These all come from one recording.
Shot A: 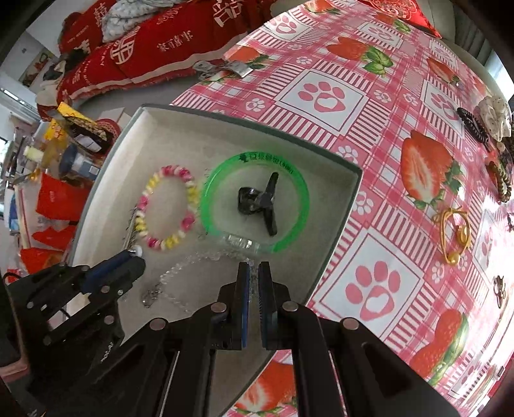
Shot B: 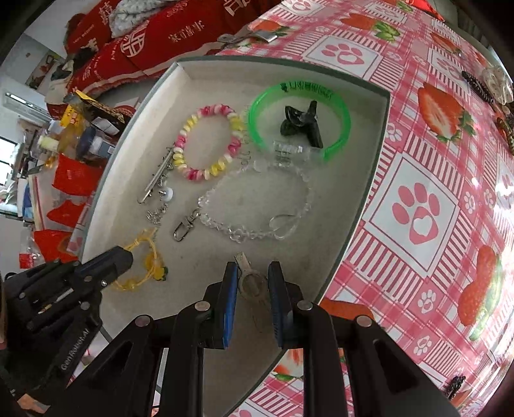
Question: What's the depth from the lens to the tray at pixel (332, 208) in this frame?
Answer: 12.1 centimeters.

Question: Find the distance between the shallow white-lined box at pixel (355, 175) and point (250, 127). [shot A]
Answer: 7.8 centimeters.

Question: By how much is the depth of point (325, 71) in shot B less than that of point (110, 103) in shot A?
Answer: 96.0 centimeters.

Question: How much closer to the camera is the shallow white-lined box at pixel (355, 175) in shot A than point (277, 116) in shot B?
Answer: 3.3 centimeters.

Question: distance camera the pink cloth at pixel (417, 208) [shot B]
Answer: 10.7 centimeters.

